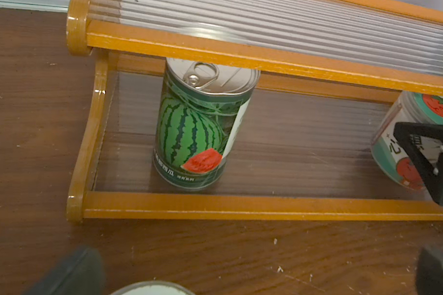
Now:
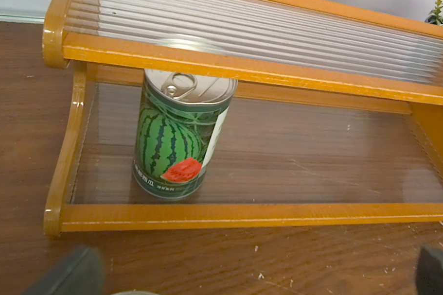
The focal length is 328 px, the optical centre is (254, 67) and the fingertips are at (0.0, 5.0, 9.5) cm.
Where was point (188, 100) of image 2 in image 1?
[210, 90]
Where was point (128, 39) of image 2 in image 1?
[150, 27]
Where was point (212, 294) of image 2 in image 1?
[231, 285]
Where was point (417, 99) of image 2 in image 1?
out of view
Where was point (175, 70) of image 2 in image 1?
[197, 59]
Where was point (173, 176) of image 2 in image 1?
[194, 166]
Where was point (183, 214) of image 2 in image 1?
[202, 204]
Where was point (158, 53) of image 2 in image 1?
[181, 42]
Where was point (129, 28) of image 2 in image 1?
[151, 16]
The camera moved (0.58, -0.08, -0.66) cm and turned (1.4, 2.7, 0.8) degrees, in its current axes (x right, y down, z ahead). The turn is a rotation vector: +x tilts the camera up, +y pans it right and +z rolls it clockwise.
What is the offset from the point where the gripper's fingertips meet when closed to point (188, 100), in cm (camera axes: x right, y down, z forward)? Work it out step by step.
In image 1: (210, 90)
Lens distortion: small
Corrected for the turn = (210, 90) rotated by (-1.4, -2.7, -0.8) degrees = (194, 99)
Parallax in x = 194 - 188 = 6 px, too small to triangulate
Depth ≈ 24.2 cm
Right of the camera ≈ -4.9 cm
Down from the camera ≈ 2.2 cm
Offset = (right, down, depth) - fingertips = (-4.9, 2.2, 24.2) - (0.0, 5.0, 9.5) = (-4.9, -2.8, 14.7) cm
If I closed now, would that point be between the fingertips? no
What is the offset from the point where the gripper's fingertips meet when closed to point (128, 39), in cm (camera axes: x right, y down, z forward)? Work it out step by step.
In image 1: (150, 27)
Lens distortion: small
Corrected for the turn = (150, 27) rotated by (-1.4, -2.7, -0.8) degrees = (133, 36)
Parallax in x = 133 - 128 = 5 px, too small to triangulate
Depth ≈ 23.2 cm
Right of the camera = (x - centre x) × depth / focal length = (128 - 254) × 23.2 / 328 = -8.9 cm
Down from the camera = (y - centre y) × depth / focal length = (39 - 67) × 23.2 / 328 = -2.0 cm
Offset = (right, down, depth) - fingertips = (-8.9, -2.0, 23.2) - (0.0, 5.0, 9.5) = (-8.9, -7.0, 13.7) cm
If I closed now, would that point be between the fingertips? no
